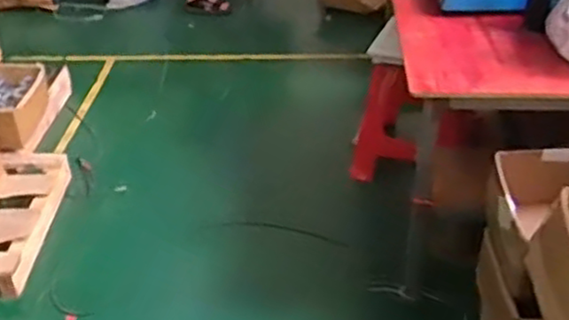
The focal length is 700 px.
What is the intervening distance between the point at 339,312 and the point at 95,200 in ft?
3.057

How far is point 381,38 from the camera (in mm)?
2182

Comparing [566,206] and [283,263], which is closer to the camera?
[566,206]

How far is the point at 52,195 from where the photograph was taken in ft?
7.328

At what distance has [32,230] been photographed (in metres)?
2.095

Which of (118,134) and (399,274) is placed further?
(118,134)

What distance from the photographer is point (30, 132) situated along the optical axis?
246.6cm

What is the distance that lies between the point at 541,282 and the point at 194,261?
1.113 m

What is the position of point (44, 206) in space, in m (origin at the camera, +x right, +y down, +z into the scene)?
(-0.749, 0.147, 2.175)

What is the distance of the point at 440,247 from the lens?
1.921 meters

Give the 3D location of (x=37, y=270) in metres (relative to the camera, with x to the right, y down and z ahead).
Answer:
(-0.731, 0.328, 2.062)

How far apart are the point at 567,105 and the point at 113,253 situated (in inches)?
54.04

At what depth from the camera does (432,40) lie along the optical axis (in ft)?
5.821

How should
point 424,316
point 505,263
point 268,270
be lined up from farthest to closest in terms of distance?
point 268,270, point 424,316, point 505,263

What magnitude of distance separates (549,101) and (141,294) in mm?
1230

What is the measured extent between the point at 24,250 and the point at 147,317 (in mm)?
422

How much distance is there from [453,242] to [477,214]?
9.7 centimetres

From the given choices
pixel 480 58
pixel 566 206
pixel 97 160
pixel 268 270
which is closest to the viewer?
pixel 566 206

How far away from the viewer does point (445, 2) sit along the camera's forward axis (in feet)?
6.118

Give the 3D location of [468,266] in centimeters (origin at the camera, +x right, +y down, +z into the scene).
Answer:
(47.9, 27.8, 185.5)

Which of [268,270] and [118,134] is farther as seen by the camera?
[118,134]

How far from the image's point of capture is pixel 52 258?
2131 millimetres

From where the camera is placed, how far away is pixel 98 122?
2696 mm
